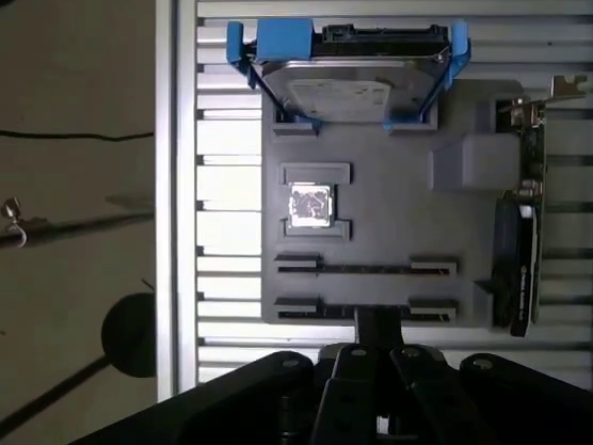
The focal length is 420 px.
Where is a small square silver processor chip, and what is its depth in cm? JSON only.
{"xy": [309, 200], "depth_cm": 34.1}
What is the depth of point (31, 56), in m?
1.193
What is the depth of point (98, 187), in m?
1.194
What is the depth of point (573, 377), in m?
0.356
